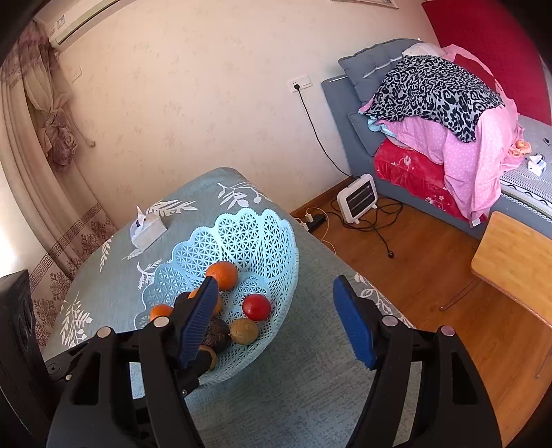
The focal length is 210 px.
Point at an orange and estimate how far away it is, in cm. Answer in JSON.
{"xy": [223, 271], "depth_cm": 22.9}
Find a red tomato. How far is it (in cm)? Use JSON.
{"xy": [255, 305], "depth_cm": 18.4}
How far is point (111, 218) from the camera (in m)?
1.086
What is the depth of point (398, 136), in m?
1.000
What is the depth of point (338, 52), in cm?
117.2
